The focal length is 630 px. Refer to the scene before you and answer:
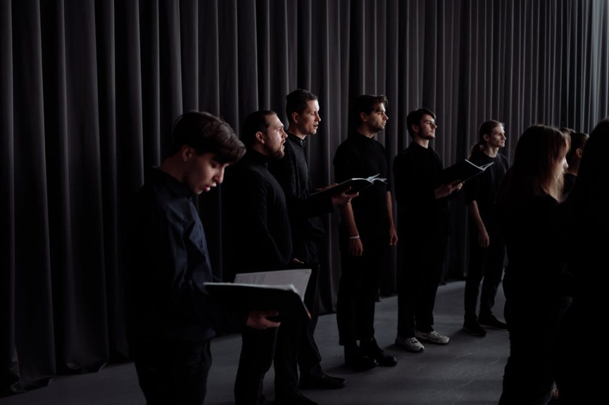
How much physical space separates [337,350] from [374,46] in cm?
238

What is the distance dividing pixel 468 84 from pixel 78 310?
3.92 metres

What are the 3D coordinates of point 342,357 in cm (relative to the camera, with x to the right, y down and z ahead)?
(21, 85, 342)

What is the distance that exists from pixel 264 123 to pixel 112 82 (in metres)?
1.11

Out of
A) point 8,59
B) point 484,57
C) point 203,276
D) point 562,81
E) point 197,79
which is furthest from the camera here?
point 562,81

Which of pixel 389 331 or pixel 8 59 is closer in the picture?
pixel 8 59

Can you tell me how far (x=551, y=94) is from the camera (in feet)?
22.6

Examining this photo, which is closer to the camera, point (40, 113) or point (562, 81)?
point (40, 113)

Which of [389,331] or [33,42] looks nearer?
[33,42]

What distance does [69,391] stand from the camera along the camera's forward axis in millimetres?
2902

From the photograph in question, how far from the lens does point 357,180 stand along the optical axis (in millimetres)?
2691

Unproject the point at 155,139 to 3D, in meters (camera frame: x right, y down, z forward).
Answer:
(-0.81, -0.34, 3.43)

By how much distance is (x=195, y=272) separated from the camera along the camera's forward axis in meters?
1.59

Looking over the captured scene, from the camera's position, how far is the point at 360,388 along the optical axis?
116 inches

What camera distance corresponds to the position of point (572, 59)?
7180mm

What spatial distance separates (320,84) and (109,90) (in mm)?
1657

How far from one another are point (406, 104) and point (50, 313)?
10.3ft

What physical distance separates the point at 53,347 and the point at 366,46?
3.05m

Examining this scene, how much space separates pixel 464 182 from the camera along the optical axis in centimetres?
382

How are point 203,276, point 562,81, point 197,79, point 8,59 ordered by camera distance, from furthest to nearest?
point 562,81 → point 197,79 → point 8,59 → point 203,276

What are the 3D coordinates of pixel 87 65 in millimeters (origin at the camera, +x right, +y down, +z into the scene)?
(-1073, -681, 3109)

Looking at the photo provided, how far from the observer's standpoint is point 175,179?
1599 millimetres

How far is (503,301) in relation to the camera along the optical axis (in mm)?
4805
